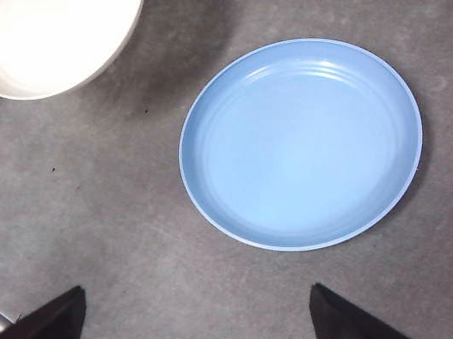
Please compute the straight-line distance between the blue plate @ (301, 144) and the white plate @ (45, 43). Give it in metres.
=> About 0.265 m.
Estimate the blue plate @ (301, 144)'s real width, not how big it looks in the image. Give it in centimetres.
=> The blue plate @ (301, 144): about 19.9 cm.
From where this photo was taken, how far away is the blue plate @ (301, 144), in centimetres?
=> Its depth is about 35.0 cm.
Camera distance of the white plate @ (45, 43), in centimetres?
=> Estimated at 38.1 cm.
